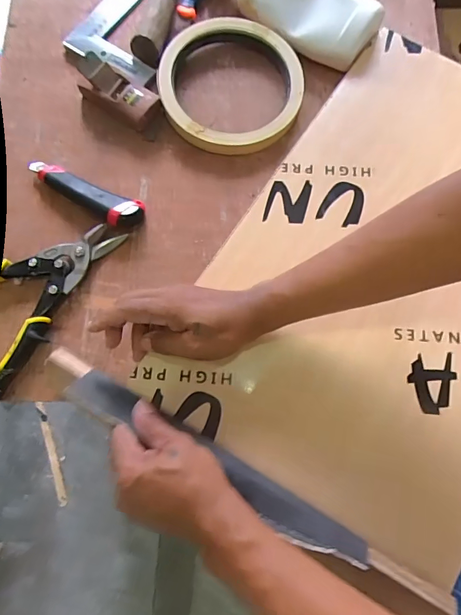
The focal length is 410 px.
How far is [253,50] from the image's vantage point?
0.552 meters

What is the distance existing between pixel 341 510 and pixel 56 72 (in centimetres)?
63.7

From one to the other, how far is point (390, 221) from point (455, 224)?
0.046 meters

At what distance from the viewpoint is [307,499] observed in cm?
38.5

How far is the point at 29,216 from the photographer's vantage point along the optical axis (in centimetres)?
50.3

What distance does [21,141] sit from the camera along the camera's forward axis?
528mm

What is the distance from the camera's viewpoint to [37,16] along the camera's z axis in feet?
1.890

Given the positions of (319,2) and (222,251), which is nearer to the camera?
(222,251)

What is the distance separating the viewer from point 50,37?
57.0 centimetres

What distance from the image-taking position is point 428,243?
1.014 ft

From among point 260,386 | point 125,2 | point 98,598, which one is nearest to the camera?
point 260,386

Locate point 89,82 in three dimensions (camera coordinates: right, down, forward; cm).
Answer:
(-17.7, -28.2, 51.2)

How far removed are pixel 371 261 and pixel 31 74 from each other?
52.3 cm

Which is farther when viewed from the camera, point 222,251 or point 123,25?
point 123,25

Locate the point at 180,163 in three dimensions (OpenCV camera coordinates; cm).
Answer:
(-6.5, -18.6, 52.8)

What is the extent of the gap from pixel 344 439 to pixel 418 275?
18.6 centimetres

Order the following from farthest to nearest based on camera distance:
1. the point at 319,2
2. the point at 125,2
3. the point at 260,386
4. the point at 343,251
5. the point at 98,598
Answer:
the point at 98,598
the point at 125,2
the point at 319,2
the point at 260,386
the point at 343,251

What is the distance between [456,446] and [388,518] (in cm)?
9.9

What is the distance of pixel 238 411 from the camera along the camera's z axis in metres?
0.417

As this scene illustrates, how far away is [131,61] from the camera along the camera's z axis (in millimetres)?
550

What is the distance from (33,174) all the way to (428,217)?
45.4 centimetres

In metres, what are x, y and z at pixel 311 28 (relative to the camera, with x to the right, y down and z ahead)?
(0.106, -0.364, 0.532)

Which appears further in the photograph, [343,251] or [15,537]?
[15,537]
